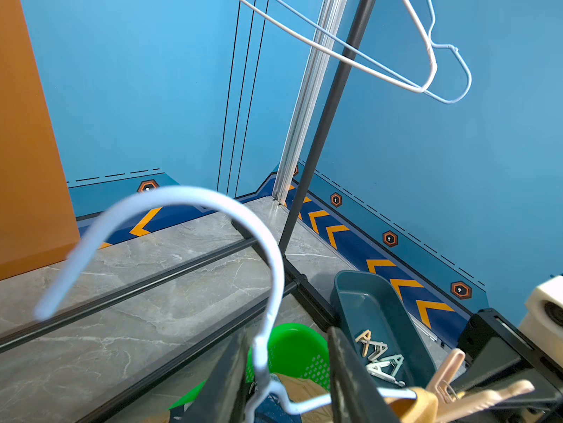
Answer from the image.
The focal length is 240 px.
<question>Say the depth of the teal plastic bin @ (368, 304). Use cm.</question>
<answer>~60.2 cm</answer>
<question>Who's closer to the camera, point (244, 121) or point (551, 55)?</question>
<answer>point (551, 55)</answer>
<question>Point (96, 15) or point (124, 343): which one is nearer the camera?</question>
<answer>point (96, 15)</answer>
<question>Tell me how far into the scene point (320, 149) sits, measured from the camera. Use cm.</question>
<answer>~44.6 cm</answer>
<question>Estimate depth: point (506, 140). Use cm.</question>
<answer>~45.7 cm</answer>
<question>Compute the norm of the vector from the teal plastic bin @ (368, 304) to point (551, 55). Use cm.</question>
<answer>~57.8 cm</answer>
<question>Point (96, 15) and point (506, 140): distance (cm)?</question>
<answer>~74.3 cm</answer>
